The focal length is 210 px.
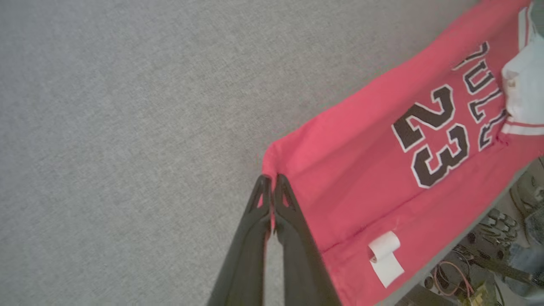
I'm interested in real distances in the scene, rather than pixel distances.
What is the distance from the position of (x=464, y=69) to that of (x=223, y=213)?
0.936 ft

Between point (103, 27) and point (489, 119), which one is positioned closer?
point (103, 27)

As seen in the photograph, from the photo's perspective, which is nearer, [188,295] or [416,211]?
[188,295]

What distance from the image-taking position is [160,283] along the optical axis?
159 millimetres

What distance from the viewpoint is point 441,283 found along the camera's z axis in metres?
0.464

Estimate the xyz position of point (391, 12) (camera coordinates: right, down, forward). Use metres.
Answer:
(0.121, -0.151, 0.203)

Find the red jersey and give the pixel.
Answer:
[361,140]

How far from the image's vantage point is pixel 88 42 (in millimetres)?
163

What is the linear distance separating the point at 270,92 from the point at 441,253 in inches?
9.43

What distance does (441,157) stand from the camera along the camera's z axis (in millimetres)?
206

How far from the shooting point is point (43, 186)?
0.150 meters

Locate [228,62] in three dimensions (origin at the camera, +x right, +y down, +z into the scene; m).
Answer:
(-0.037, -0.084, 0.175)

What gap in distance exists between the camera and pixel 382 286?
0.623 ft

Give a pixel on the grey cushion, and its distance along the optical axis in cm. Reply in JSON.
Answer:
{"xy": [128, 128], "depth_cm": 16.1}

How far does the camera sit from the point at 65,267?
0.489 ft

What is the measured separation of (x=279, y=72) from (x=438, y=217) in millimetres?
213

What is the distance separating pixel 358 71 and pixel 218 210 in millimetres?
177

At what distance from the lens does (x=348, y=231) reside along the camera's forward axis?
188 mm
